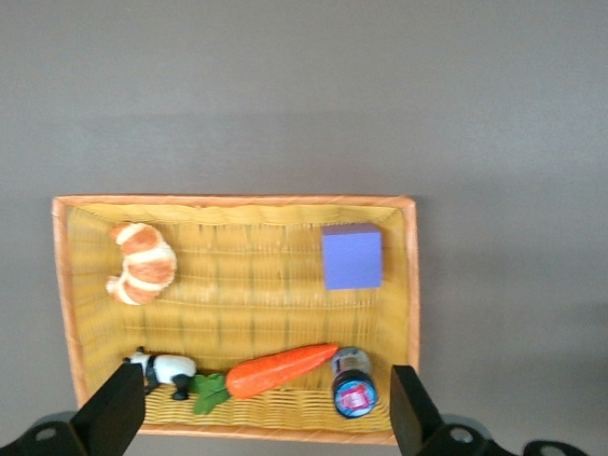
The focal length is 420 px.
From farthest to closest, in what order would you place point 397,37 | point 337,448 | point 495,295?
point 337,448 → point 495,295 → point 397,37

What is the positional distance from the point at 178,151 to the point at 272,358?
277 mm

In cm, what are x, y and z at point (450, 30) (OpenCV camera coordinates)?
(16.4, -22.2, 47.3)

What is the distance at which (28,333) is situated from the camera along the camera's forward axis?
0.54 metres

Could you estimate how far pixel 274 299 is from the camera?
20.37 inches

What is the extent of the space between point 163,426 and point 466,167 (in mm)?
470

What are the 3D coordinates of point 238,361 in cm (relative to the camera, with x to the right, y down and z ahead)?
(-8.4, 17.1, 53.0)

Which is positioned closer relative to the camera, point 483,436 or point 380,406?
point 483,436

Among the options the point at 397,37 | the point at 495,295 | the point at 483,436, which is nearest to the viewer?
the point at 483,436

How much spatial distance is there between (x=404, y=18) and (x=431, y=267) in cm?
29.0

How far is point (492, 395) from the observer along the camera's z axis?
53.3 cm

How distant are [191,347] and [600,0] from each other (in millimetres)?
621

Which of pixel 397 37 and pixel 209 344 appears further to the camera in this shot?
pixel 209 344

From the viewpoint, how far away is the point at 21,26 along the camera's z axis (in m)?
0.48

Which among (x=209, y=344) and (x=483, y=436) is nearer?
(x=483, y=436)

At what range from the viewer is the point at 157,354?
20.94 inches

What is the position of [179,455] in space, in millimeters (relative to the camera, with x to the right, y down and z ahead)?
(-170, 310, 558)

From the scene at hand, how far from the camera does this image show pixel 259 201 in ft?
1.46

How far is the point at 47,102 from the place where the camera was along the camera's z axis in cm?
49.6

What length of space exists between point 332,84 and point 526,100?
22.2 centimetres

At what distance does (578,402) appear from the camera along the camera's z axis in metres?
0.53

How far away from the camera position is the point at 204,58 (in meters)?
0.48

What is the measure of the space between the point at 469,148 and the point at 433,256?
0.436ft
